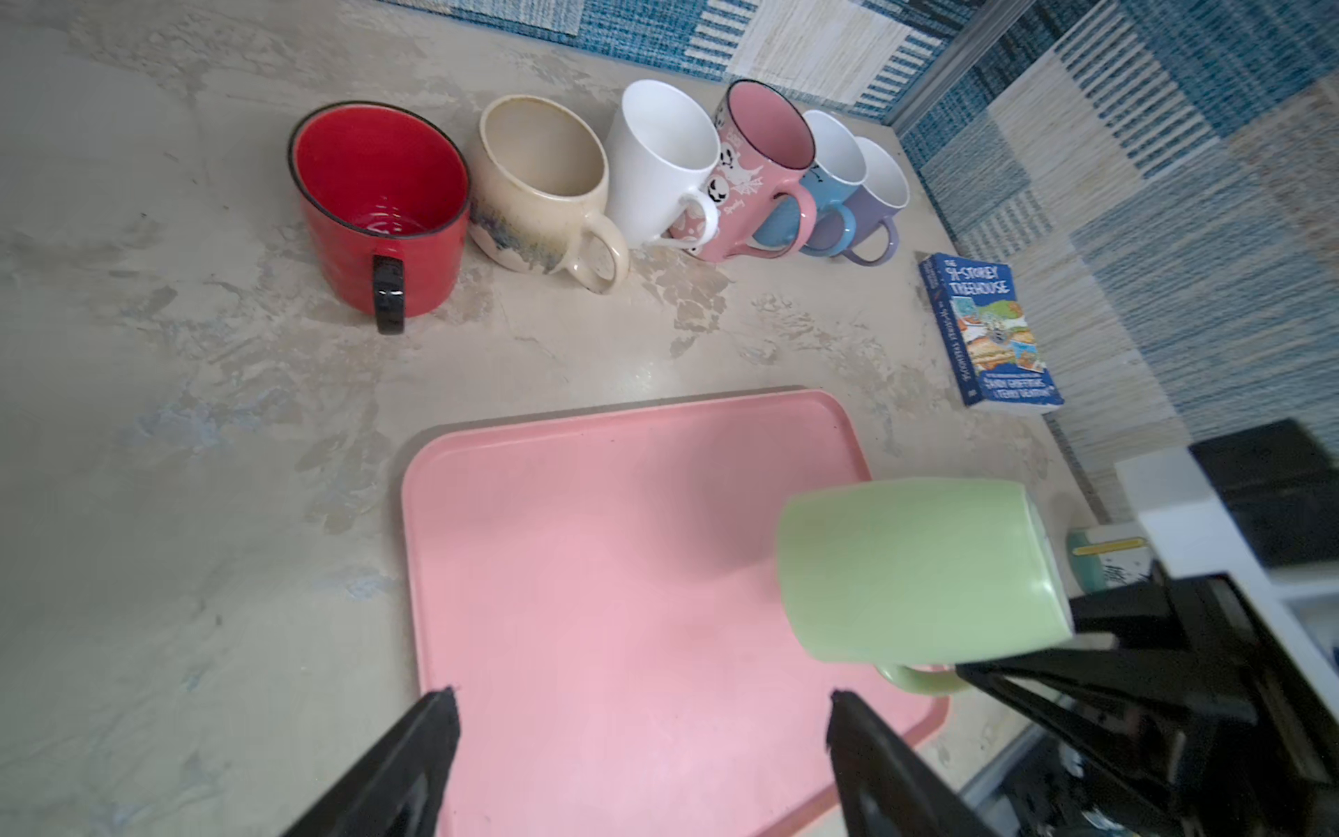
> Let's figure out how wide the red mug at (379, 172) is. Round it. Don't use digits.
Nine centimetres.
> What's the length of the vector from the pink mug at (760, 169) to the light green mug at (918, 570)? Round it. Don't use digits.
Twenty-nine centimetres.
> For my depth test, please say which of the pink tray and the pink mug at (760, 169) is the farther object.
The pink mug.
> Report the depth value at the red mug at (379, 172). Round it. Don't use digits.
Thirty centimetres.
